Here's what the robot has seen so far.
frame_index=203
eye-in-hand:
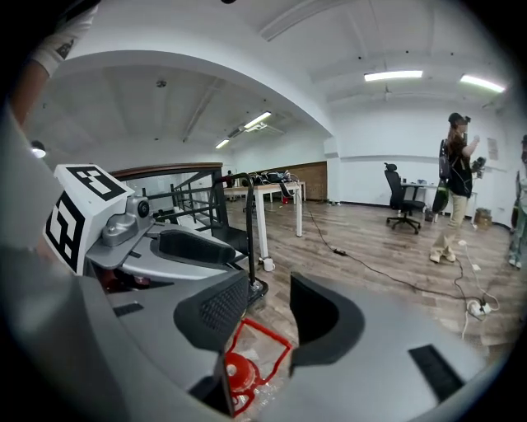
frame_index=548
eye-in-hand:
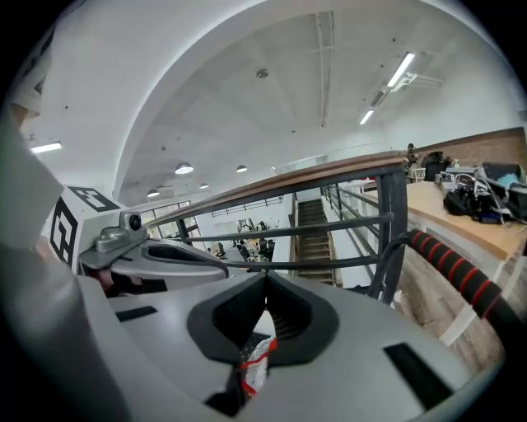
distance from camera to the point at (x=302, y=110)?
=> 12.6 ft
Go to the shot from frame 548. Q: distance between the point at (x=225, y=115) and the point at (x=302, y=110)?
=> 9.3 ft
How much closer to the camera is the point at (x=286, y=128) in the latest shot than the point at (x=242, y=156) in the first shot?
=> 3.7 ft
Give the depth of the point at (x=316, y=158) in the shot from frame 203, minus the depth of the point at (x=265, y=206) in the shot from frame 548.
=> -13.4 ft
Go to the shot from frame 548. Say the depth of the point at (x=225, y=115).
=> 11.1 ft
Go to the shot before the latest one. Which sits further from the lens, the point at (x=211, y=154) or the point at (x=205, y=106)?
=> the point at (x=211, y=154)
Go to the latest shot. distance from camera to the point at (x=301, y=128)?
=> 17.5 ft
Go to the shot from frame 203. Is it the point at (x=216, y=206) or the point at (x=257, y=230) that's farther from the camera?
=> the point at (x=257, y=230)
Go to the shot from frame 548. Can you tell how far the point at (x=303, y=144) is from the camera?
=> 19.0 ft
